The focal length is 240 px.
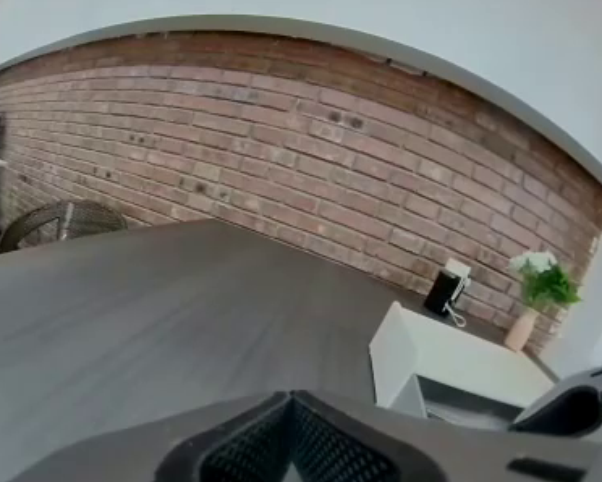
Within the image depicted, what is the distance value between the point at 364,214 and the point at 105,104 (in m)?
1.219

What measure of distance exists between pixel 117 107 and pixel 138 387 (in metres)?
1.209

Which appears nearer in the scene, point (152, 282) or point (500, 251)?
point (152, 282)

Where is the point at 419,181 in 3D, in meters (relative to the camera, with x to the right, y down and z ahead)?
(0.370, -0.188, 0.724)

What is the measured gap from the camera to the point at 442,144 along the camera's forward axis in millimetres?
697

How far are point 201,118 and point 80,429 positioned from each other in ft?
3.064

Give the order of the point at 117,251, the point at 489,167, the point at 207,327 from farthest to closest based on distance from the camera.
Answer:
the point at 489,167
the point at 117,251
the point at 207,327

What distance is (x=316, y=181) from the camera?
0.776m

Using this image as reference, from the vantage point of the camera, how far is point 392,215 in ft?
2.463

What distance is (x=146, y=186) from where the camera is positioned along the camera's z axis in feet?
2.877

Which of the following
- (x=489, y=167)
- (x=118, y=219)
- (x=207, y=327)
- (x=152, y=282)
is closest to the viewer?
(x=207, y=327)

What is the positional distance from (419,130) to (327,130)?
11.31 inches

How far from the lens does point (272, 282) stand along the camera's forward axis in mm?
465

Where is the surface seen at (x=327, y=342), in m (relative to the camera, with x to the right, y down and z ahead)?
(0.039, 0.142, 0.324)

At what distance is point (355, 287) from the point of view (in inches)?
24.09

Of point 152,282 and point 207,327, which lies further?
point 152,282

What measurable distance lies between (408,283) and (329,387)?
624 mm

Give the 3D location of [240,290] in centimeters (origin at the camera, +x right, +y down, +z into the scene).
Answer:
(-10.0, 8.1, 38.7)

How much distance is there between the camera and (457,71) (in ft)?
1.851

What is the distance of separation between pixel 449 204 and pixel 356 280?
39.0 centimetres

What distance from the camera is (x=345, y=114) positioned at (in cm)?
73.3

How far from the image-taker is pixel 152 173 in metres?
0.866

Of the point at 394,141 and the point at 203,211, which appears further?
the point at 203,211
